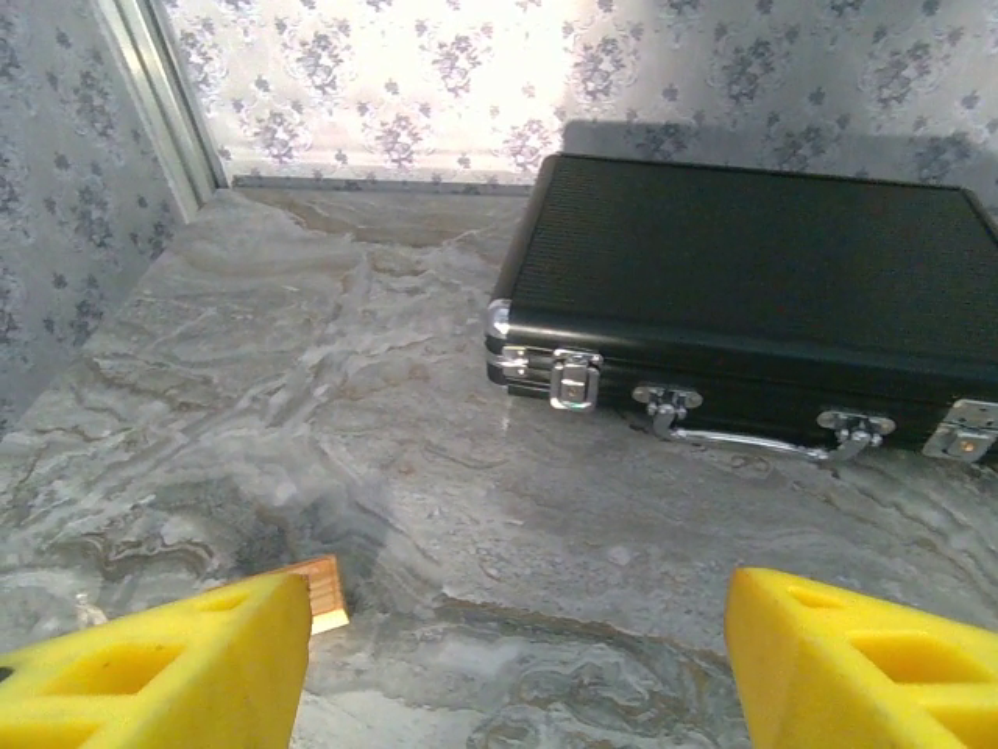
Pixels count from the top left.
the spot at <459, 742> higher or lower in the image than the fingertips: Lower.
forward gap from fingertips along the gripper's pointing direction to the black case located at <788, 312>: 235 mm.
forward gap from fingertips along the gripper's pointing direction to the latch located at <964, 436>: 190 mm.
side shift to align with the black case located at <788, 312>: 143 mm right.
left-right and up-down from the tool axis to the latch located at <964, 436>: 222 mm right, 84 mm down.
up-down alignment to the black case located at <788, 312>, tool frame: 36 mm down.
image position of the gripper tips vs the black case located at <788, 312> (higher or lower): Lower.
